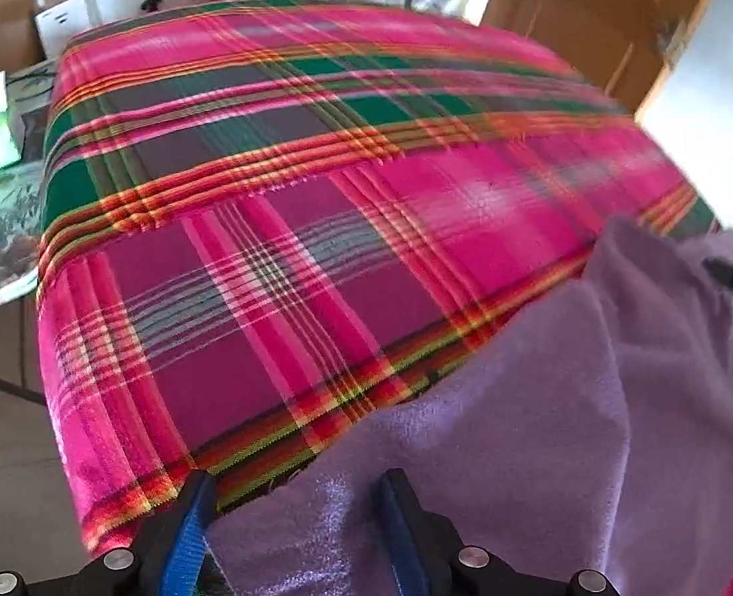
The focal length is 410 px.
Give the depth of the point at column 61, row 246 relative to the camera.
Roughly 14.4 centimetres from the viewpoint.
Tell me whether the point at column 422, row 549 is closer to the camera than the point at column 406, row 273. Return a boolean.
true
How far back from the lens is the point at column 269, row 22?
The camera is 34.6 centimetres from the point at column 269, row 22.
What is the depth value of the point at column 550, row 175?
Estimated at 27.9 centimetres.
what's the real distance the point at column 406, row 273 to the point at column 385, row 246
Roughly 1.6 centimetres in a straight line.
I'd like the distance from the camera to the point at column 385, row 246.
The depth is 18.5 centimetres.
